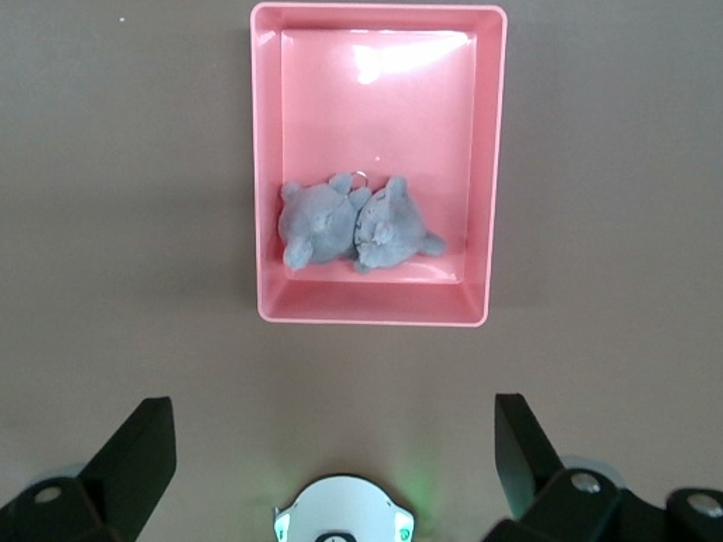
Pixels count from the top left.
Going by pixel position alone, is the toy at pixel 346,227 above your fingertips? Yes.
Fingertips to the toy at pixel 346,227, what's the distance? 43.4 centimetres, roughly.
